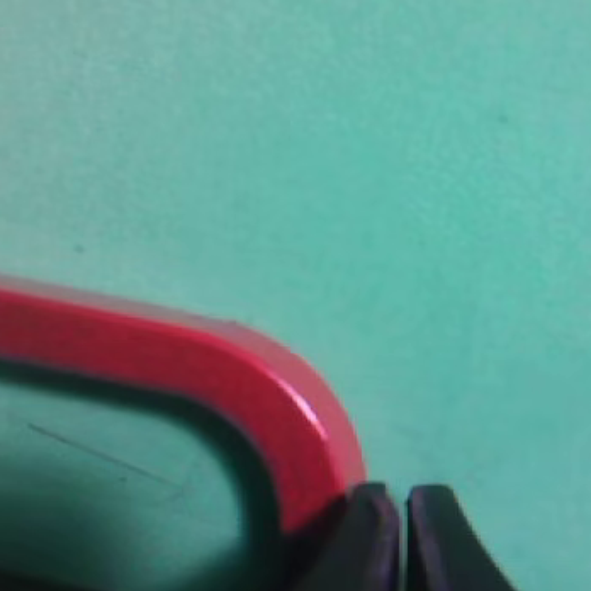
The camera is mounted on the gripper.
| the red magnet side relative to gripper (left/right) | left |
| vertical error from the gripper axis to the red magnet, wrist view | up 0.4 inches |
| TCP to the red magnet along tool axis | 0.5 inches |
